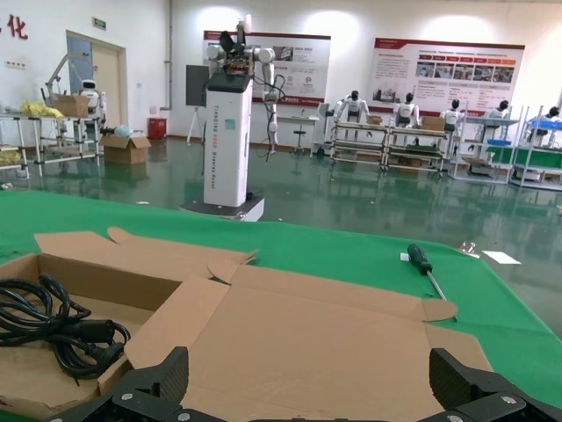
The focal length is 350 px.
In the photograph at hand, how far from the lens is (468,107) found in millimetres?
6274

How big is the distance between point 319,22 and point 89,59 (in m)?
4.04

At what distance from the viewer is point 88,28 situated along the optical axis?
5.34 meters

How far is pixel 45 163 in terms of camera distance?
4.43m

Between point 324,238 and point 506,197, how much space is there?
5265mm

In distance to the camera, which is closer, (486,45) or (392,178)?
(392,178)

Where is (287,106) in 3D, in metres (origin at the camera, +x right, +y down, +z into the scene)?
(0.093, -2.099, 6.804)

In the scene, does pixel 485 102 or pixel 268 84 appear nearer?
pixel 268 84

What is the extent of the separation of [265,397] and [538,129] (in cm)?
651.3

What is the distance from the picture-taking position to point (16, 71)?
447.5 centimetres

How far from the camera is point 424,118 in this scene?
6.20 meters

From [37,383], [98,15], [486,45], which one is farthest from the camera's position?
[486,45]

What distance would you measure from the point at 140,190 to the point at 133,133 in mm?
2038

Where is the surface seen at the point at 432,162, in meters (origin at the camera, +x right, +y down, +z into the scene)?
(2.732, -0.928, 6.260)

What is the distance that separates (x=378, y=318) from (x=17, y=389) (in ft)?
1.20

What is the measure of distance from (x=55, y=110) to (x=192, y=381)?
16.481 feet

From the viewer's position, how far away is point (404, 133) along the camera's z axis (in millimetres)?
6112

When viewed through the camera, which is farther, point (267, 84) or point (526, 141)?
point (526, 141)

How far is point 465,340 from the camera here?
0.37m

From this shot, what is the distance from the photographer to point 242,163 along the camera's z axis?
258.2cm

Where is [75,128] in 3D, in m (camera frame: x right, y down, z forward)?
(-3.037, -1.236, 5.003)

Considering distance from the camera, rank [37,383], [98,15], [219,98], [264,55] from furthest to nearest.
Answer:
1. [98,15]
2. [264,55]
3. [219,98]
4. [37,383]

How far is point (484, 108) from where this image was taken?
623.4 centimetres
